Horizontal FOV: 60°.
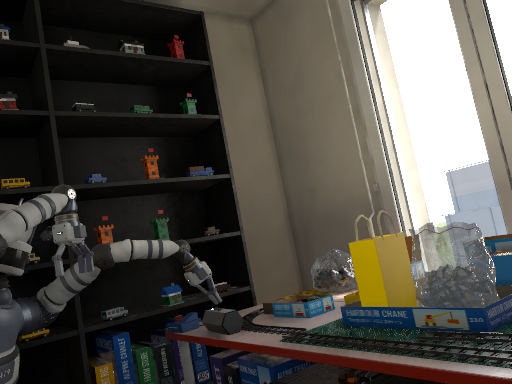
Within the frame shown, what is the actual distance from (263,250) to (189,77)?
111.7cm

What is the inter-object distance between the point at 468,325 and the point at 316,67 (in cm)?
188.7

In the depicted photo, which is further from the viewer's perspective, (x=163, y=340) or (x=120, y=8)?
(x=120, y=8)

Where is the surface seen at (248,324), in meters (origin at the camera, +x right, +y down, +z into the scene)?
(-0.028, 0.491, 1.629)

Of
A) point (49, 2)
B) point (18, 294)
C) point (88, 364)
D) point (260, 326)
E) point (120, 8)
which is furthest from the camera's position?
point (120, 8)

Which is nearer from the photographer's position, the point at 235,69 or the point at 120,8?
the point at 120,8

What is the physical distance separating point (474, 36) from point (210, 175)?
4.321ft

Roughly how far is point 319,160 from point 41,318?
1711 mm

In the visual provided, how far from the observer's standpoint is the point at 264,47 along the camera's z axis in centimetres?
294.8

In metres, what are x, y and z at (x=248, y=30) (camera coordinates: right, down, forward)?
(-0.052, -1.109, 3.018)

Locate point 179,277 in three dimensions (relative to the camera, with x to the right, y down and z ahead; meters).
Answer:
(-0.409, 0.457, 2.346)

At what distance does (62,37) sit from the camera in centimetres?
225.0

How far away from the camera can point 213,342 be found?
150.1 centimetres

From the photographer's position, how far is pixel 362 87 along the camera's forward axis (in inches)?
88.75

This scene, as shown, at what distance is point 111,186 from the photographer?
1915mm

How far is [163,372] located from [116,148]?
113.0cm

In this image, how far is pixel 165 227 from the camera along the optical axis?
204.0 centimetres

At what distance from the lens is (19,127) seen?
6.240 ft

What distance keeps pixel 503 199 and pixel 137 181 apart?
1537 mm

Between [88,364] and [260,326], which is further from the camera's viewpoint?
[88,364]

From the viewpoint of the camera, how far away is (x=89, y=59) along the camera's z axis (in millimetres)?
2044

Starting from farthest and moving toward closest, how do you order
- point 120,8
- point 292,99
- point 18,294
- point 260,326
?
point 292,99 > point 120,8 > point 18,294 > point 260,326

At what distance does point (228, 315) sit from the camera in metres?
1.516
